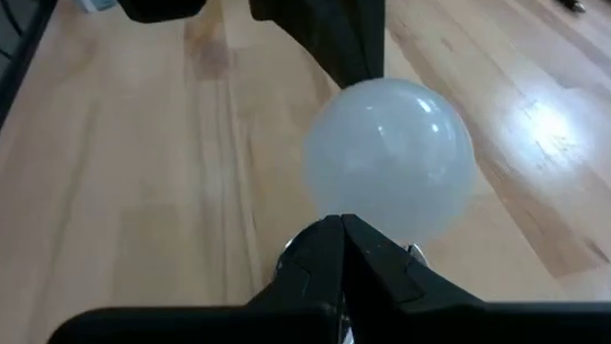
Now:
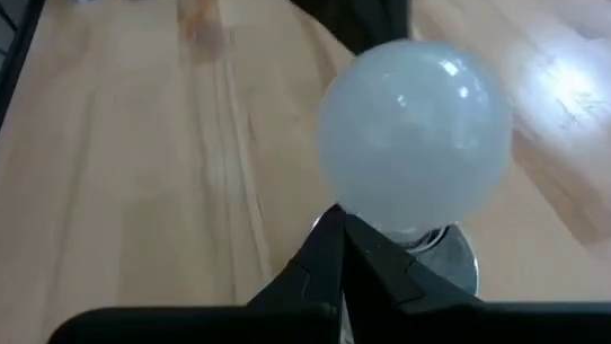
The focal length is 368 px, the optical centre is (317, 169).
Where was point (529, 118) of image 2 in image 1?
[510, 156]
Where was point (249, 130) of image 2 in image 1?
[248, 147]
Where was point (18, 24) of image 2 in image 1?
[25, 29]
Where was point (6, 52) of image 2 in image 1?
[10, 55]
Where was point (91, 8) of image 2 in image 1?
[100, 19]
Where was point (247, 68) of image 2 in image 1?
[249, 88]
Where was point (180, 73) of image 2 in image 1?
[184, 88]
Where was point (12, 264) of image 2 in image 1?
[3, 261]
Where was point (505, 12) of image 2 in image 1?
[492, 57]
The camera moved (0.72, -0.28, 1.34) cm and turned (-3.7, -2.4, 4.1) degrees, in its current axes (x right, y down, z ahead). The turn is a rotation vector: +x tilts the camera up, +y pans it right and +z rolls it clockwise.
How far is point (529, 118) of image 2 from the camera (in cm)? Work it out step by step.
Match in image 1: (510, 156)
Lens distortion: small
With the camera's turn undone = (510, 156) rotated by (3.7, 2.4, -4.1) degrees = (529, 117)
Shift in y = 117 - 118 = -1 px, too small to triangulate
Depth by eye ≈ 28.0 cm
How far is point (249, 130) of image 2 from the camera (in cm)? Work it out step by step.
Match in image 1: (248, 147)
Lens distortion: small
With the camera's turn undone = (248, 147) rotated by (3.7, 2.4, -4.1) degrees = (261, 128)
Shift in x = 261 - 249 = 12 px
Pixels from centre = 261 - 317 = -56 px
Depth = (focal length * move right - pixels from centre * move ahead) / shift = (368 * 0.72 - (-56) * 1.34) / 12 = (264.96 - (-75.04)) / 12 = 340 / 12 = 28.3 cm
